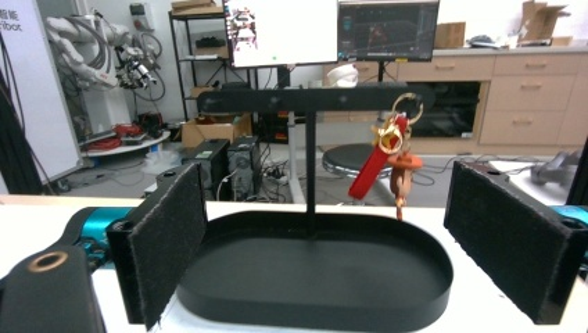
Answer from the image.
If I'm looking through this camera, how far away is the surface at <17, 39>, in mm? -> I'd say 1744 mm.
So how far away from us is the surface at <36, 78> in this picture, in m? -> 1.861 m or so.
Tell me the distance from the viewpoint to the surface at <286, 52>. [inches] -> It's about 65.1 in away.
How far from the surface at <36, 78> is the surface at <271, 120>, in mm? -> About 1652 mm, straight-line.
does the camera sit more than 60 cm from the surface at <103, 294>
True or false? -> false
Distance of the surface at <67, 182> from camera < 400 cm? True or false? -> true
